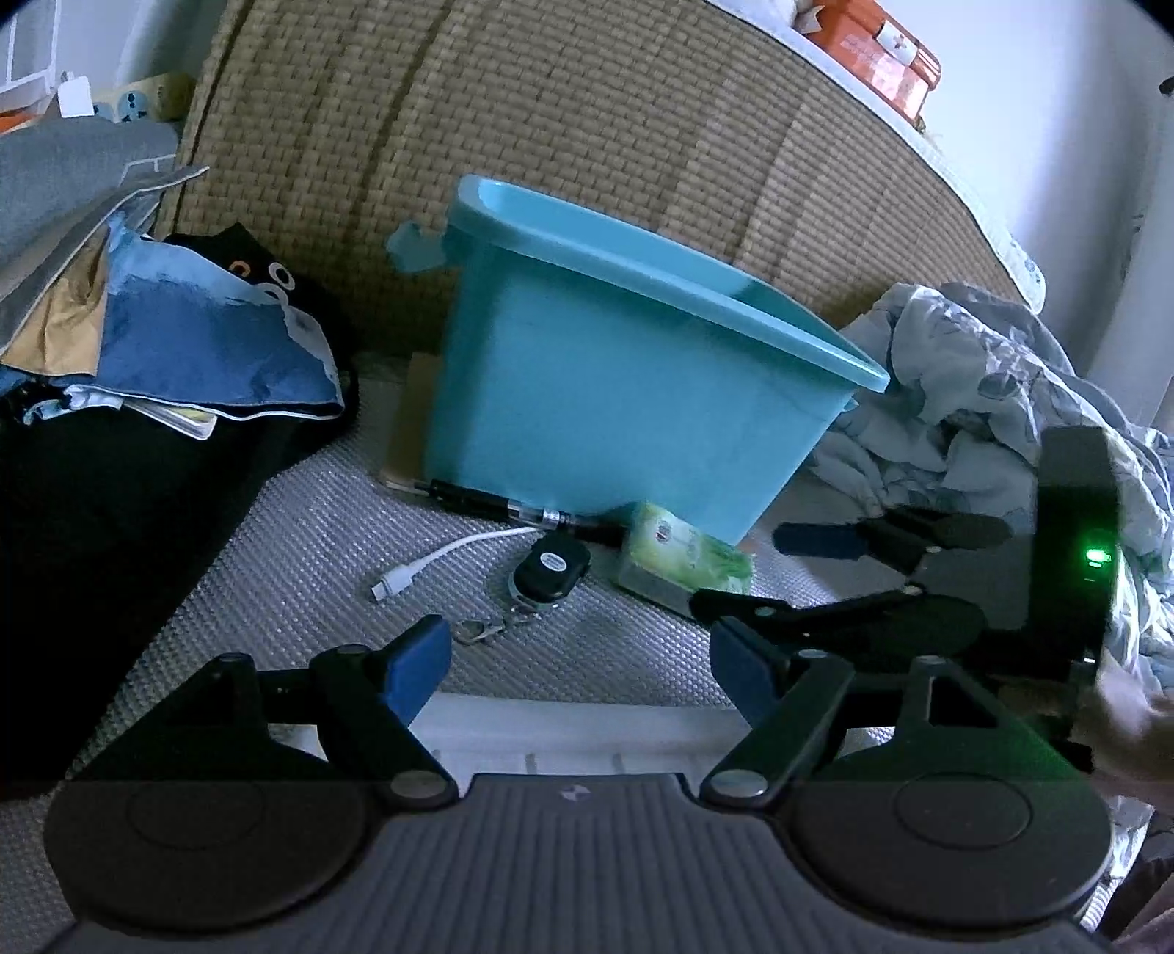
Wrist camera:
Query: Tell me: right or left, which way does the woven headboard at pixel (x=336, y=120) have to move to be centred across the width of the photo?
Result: Right.
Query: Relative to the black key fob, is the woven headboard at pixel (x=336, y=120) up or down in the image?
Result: Up.
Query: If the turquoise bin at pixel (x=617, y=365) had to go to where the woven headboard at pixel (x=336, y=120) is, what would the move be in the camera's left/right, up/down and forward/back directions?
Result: Left 211 millimeters / up 236 millimeters / forward 80 millimeters.
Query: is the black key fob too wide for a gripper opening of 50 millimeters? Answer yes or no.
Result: No.
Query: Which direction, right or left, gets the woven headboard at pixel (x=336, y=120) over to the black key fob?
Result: Right.
